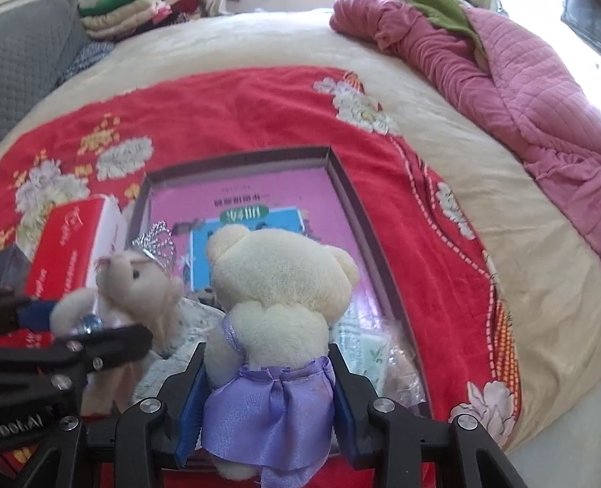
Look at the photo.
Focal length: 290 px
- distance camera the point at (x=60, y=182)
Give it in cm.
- 35.3 centimetres
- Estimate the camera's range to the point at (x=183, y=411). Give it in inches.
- 2.7 inches
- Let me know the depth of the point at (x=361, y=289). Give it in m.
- 0.254 metres
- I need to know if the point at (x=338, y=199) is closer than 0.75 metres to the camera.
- yes
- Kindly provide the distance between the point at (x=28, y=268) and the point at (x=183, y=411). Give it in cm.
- 34.7 centimetres
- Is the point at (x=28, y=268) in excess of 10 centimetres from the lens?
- yes
